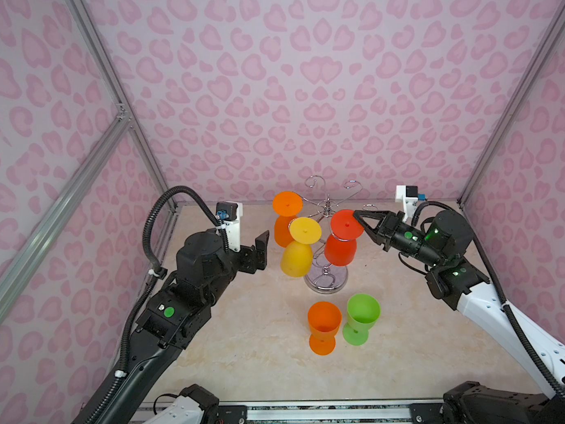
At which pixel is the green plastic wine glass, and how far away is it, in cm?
(363, 309), 82.4 cm
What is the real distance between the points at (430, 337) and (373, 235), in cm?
44.8
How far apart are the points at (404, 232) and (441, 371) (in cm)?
46.5
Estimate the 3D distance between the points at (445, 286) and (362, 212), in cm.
22.4
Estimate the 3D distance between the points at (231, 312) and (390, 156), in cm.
76.5
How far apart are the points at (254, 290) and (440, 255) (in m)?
0.612
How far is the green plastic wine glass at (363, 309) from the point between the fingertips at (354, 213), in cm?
29.1
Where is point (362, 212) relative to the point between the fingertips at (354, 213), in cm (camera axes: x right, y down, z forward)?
1.5, -0.1, -0.9
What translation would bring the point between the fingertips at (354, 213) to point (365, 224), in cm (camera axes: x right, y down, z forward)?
1.9, 2.5, -2.4
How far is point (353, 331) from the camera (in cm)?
89.2
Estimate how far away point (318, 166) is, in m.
1.137
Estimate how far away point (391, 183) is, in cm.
120.5
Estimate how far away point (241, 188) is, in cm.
120.7
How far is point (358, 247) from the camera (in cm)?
77.8
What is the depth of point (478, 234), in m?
1.179
